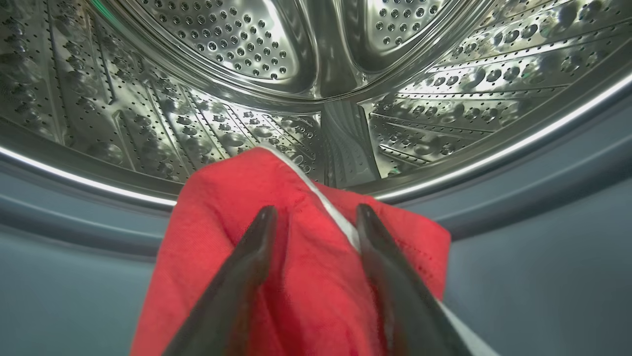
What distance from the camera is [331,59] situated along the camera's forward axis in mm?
316

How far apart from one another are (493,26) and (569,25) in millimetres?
66

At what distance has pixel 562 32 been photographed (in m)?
0.19

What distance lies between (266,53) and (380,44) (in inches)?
5.74

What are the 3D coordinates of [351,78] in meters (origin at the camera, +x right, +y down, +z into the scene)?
(0.049, -0.125, 0.330)

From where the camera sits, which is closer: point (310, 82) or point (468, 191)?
point (468, 191)

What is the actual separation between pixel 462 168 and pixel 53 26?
347 mm

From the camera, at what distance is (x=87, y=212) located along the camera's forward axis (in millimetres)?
110

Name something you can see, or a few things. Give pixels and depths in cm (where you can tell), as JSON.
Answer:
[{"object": "clothes", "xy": [316, 287]}, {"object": "steel drum", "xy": [247, 50], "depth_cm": 30.8}, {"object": "grey rubber ring", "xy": [543, 198]}]

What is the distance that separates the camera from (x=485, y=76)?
0.23 metres

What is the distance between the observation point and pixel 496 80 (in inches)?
8.92

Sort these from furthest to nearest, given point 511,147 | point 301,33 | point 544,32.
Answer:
point 301,33 → point 544,32 → point 511,147

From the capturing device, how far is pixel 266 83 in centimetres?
33.0

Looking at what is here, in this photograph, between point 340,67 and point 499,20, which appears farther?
point 340,67

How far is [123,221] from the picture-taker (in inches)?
4.57

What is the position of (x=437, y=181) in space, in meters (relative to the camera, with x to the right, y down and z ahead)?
(0.059, 0.006, 0.117)

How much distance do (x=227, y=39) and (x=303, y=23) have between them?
9.6cm

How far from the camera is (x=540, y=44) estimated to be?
0.666 ft
